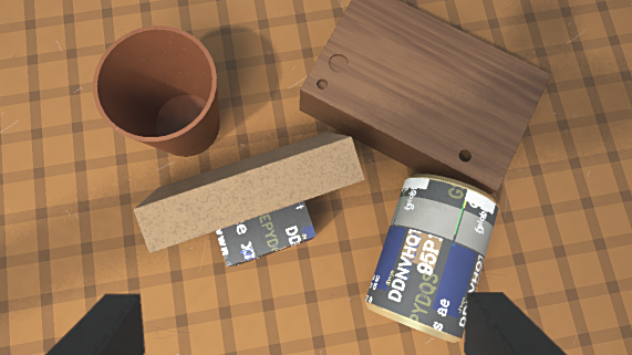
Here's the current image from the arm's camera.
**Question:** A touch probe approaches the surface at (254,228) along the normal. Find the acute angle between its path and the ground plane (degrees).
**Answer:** 90

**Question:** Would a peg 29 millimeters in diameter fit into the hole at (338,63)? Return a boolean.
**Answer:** false

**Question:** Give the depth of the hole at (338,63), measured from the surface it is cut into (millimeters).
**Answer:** 4

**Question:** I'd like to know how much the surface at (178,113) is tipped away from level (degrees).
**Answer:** 0

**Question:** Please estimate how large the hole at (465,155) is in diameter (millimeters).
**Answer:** 10

